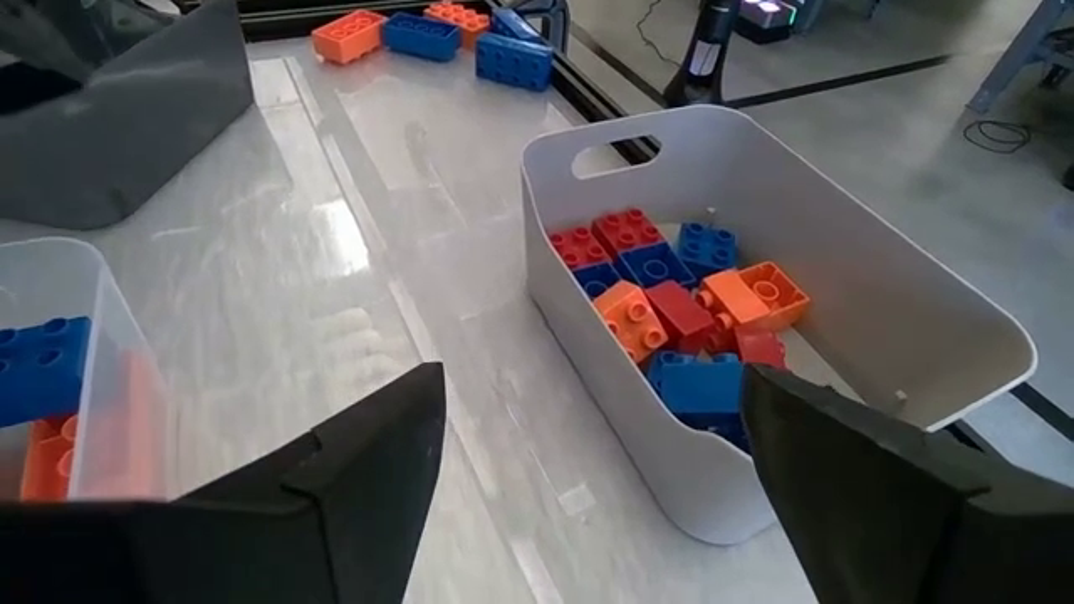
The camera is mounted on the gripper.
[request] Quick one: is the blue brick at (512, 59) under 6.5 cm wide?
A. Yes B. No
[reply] A. Yes
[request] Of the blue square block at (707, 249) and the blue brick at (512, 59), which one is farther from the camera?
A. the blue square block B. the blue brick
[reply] B. the blue brick
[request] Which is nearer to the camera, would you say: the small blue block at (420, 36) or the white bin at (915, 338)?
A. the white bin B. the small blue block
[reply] A. the white bin
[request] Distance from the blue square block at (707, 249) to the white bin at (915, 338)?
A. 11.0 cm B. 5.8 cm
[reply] A. 11.0 cm
